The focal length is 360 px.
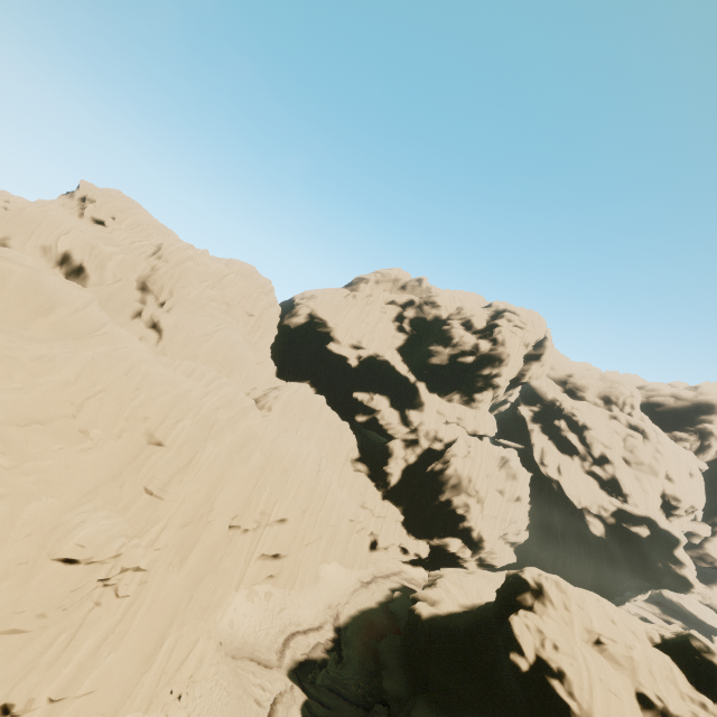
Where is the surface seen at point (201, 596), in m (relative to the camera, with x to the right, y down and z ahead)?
(-9.11, 13.78, 20.75)

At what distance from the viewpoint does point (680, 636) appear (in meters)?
18.3

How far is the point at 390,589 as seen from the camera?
3503 cm

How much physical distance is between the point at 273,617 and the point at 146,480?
13.5 metres

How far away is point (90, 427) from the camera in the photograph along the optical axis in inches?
739

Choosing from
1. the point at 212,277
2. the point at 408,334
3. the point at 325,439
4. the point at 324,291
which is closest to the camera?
the point at 325,439

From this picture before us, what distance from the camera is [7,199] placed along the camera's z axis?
1284 inches

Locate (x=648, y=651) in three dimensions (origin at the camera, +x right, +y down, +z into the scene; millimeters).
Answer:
(14099, 14262, 17453)

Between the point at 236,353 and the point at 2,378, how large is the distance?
21.3 meters

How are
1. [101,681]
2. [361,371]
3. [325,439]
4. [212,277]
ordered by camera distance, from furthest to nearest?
[361,371], [212,277], [325,439], [101,681]

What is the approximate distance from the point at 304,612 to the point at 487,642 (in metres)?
13.5

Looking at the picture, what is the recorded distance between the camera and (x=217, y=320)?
38375 millimetres

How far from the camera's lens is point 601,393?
67.4 metres

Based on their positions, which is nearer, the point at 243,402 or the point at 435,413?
the point at 243,402

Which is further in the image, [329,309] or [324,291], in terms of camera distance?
[324,291]

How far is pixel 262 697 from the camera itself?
18.7 metres

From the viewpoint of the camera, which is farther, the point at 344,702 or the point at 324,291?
the point at 324,291

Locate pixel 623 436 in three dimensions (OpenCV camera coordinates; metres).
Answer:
(42.98, 12.63, 58.16)

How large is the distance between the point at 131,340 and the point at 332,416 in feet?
87.2

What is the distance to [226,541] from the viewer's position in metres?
25.9

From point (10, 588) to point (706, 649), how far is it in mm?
30452

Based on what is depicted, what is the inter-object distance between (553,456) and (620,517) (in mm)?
10667

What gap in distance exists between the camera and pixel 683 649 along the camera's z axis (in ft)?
58.7
